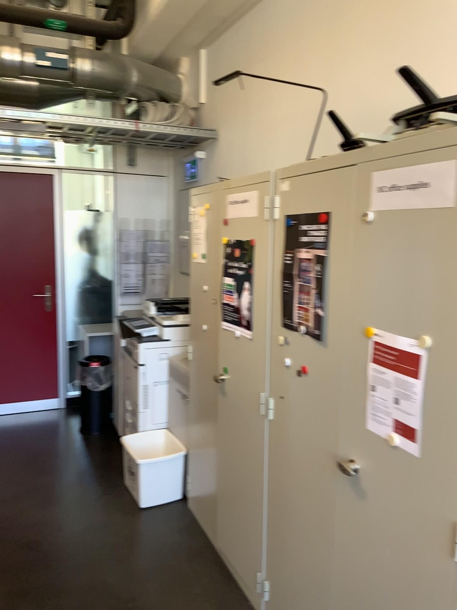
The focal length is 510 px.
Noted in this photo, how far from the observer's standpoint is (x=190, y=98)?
4.11 meters

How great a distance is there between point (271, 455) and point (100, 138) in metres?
2.84

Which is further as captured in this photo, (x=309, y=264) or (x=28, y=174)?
(x=28, y=174)

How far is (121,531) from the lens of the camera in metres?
2.78

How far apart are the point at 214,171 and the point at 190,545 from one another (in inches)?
98.7

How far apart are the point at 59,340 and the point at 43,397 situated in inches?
21.5

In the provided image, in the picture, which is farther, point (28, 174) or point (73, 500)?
point (28, 174)

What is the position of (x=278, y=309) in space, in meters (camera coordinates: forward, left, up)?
(1.90, -0.19, -0.04)

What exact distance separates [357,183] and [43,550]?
2.39m

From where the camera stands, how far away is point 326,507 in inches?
65.1

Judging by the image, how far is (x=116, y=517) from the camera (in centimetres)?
292

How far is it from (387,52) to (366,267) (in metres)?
1.13

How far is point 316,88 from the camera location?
251 centimetres

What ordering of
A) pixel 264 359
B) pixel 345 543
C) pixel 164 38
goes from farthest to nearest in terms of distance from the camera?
pixel 164 38, pixel 264 359, pixel 345 543

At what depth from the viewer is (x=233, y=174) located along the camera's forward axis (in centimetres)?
344

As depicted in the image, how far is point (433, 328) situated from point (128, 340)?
8.49ft

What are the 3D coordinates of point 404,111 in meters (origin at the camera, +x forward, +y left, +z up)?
(1.41, -0.49, 0.52)

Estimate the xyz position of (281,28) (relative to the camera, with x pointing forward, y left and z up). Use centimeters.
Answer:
(280, -29, 149)

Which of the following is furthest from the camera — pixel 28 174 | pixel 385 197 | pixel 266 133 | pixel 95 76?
pixel 28 174

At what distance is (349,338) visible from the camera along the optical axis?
4.95ft

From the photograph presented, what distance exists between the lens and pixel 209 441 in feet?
8.50

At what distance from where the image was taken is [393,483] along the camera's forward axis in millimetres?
1352

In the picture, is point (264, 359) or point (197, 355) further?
point (197, 355)
